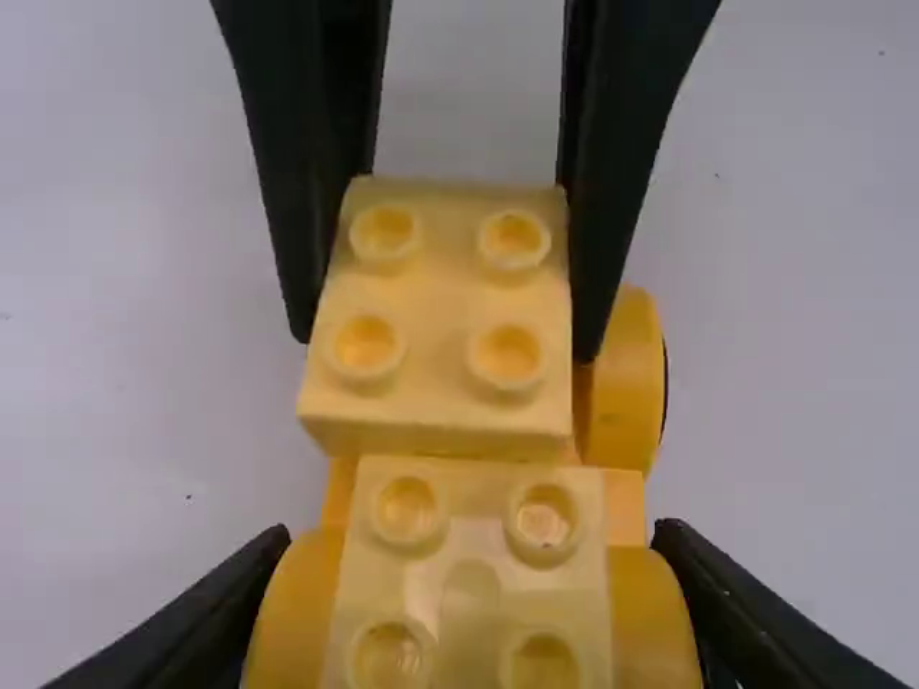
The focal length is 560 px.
**Question:** How far ahead of the fingertips, in the direction they point, is the yellow block at (618, 391)? Report lengths in m.
**Answer:** 0.007 m along the approach axis.

**Question:** Horizontally speaking, is the yellow block at (618, 391) right of the tool tip?
**Answer:** Yes

